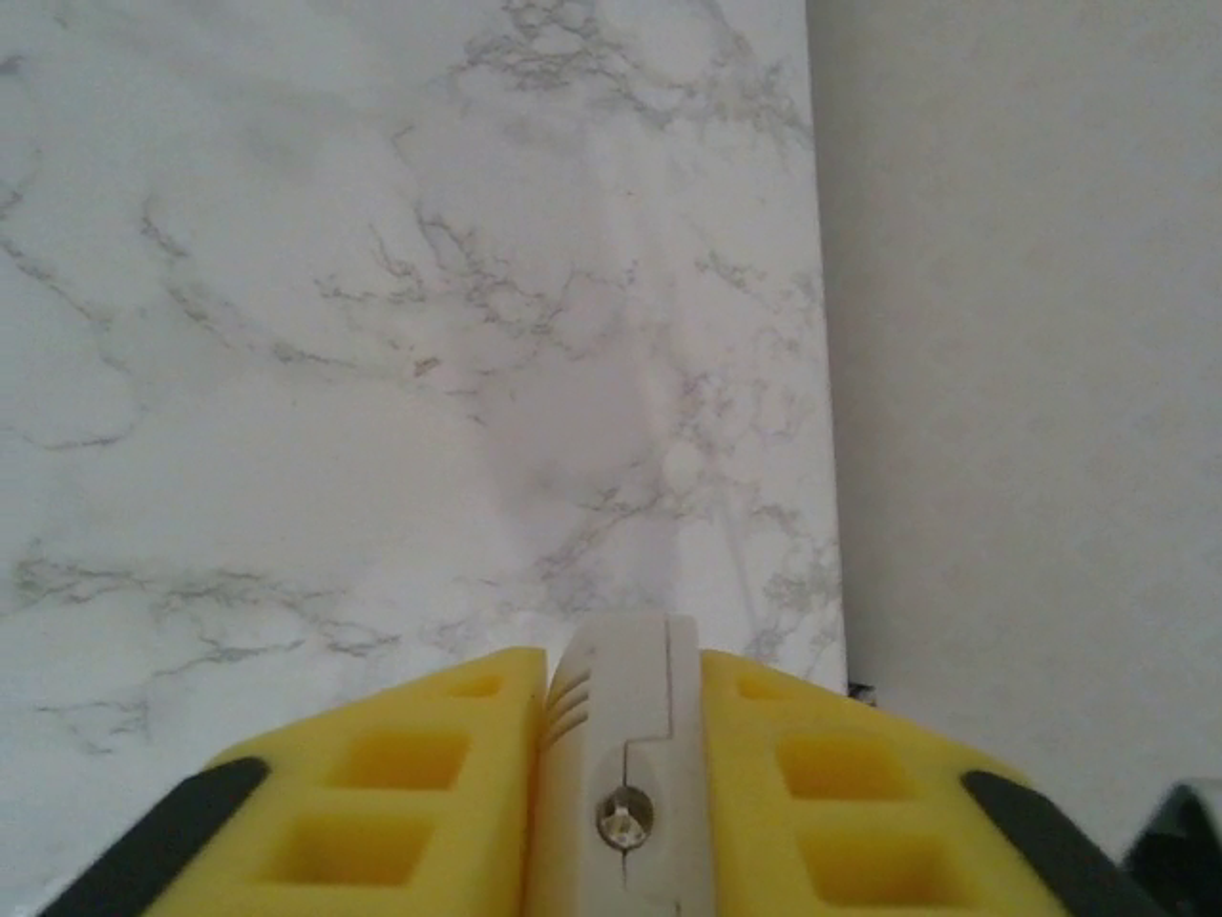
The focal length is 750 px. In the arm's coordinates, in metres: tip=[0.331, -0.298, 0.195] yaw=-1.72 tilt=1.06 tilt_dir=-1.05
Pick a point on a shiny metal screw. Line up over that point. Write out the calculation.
Shiny metal screw: pixel (625, 812)
Where the gripper would land: (82, 580)
Gap right in the image ≈ -0.020 m (measured parallel to the ground, though from here the point appears right of the landing spot)
Gap up in the image ≈ -0.005 m
Image right, in the arm's axes = (cos(yaw), sin(yaw)) = (cos(-1.72), sin(-1.72)) = (-0.149, -0.989)
Image up, in the arm's axes = (-sin(yaw), cos(yaw)) = (0.989, -0.149)
Move = gap right × image right + gap up × image up = -0.020 × (-0.149, -0.989) + (-0.005) × (0.989, -0.149) = (-0.002, 0.021) m
Target = tip + move = (0.331, -0.298) + (-0.002, 0.021) = (0.329, -0.277) m
Distance to move = √((-0.002)² + 0.021²) = 0.021 m
Lined up already (within 0.02 m)? 0.021 ≥ 0.02, so no
